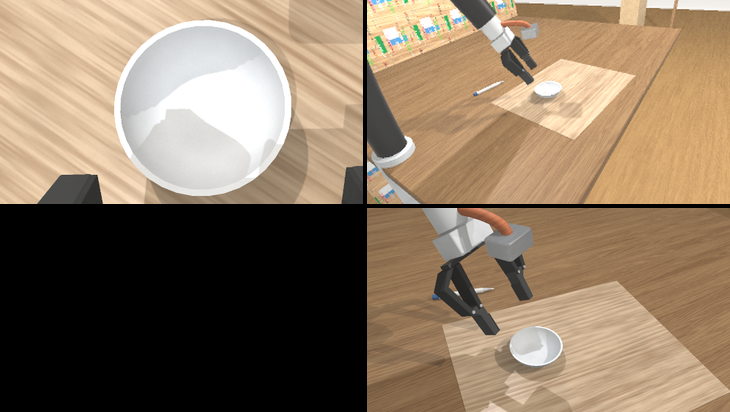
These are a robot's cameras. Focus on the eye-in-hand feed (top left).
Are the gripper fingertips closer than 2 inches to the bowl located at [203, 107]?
No.
